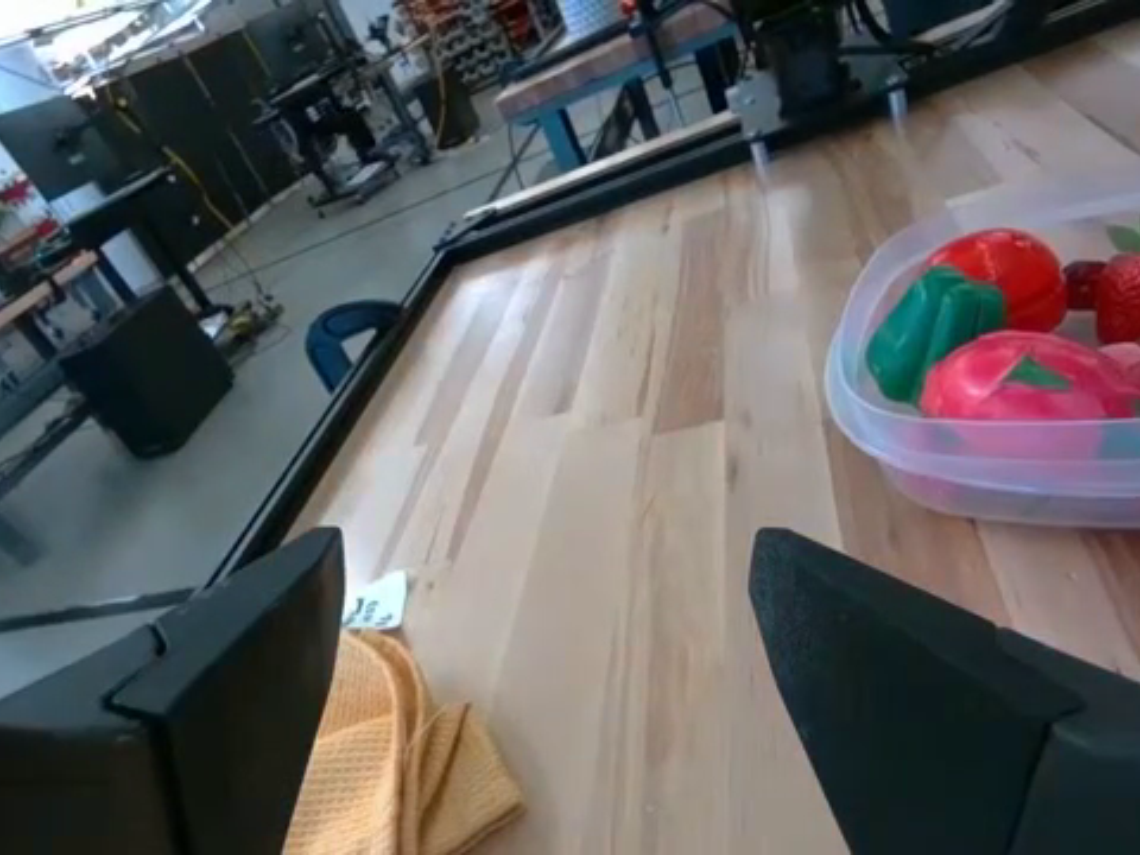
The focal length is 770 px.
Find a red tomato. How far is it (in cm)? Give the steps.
Pixel: (998, 257)
Endpoints: (964, 238), (1065, 314)
Apparent size = sqrt((1065 - 964)**2 + (314 - 238)**2) = 126 px
Actual size ~ 4.7 cm
Distance from the camera = focal length * actual size / apparent size = 770 * 4.7 / 126 = 28.7 cm
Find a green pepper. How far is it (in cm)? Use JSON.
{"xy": [951, 309], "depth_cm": 27.9}
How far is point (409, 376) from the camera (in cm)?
59.6
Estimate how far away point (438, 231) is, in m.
4.061
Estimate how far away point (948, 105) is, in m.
0.559
